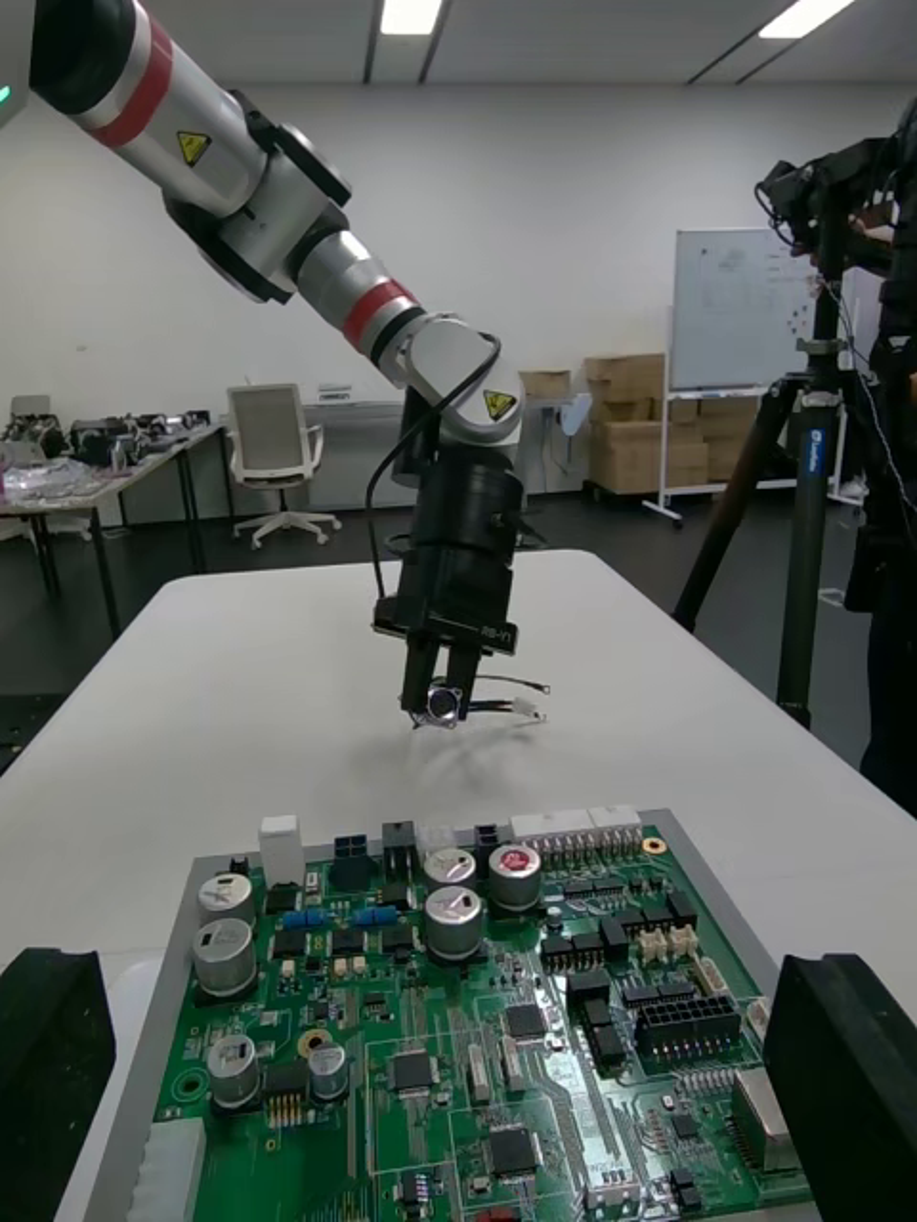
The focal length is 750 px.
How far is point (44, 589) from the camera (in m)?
3.824
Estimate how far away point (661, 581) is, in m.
3.580
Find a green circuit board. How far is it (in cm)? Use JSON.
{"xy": [568, 1131], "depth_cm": 18.3}
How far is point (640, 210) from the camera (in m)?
4.677
